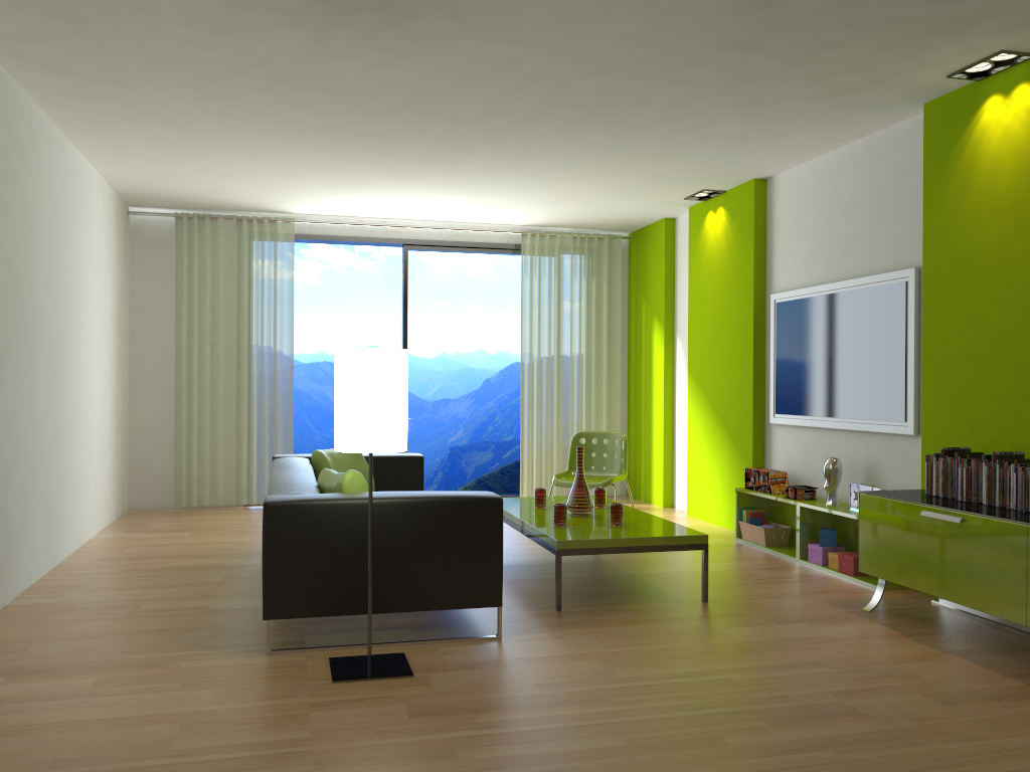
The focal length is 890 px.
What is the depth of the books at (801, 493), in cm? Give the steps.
Edges: (785, 493), (816, 493)
Physical size ≈ 19.9 cm
Size in pixels = 816 - 785 = 31 px
Depth = focal length · physical size / size in pixels = 890 · 19.9 / 31 = 571.3 cm
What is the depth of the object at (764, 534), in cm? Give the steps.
Edges: (737, 528), (790, 531)
Physical size ≈ 36.7 cm
Size in pixels = √((790 - 737)² + (531 - 528)²) = 53 px
Depth = focal length · physical size / size in pixels = 890 · 36.7 / 53 = 616.3 cm
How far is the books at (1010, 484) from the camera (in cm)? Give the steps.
Edges: (1011, 451), (1011, 509)
Physical size ≈ 25.8 cm
Size in pixels = 509 - 451 = 58 px
Depth = focal length · physical size / size in pixels = 890 · 25.8 / 58 = 395.9 cm
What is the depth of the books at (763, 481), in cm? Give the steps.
Edges: (745, 477), (787, 483)
Physical size ≈ 30.0 cm
Size in pixels = √((787 - 745)² + (483 - 477)²) = 42 px
Depth = focal length · physical size / size in pixels = 890 · 30.0 / 42 = 635.7 cm
